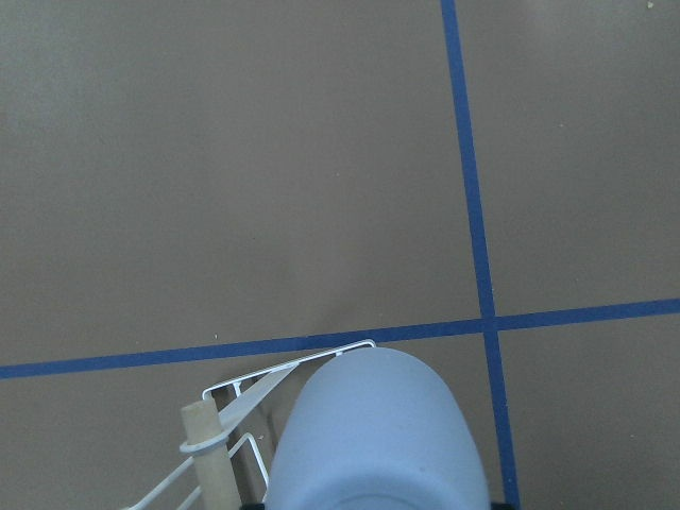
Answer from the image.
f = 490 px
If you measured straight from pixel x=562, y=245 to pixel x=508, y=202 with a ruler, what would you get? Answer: 0.049 meters
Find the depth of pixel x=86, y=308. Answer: 0.389 meters
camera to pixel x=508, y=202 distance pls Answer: 0.357 meters
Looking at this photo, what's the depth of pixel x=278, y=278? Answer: 0.373 meters
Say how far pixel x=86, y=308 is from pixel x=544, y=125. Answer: 0.374 meters
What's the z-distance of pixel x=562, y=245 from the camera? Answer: 0.352 meters
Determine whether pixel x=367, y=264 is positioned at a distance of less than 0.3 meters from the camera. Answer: no
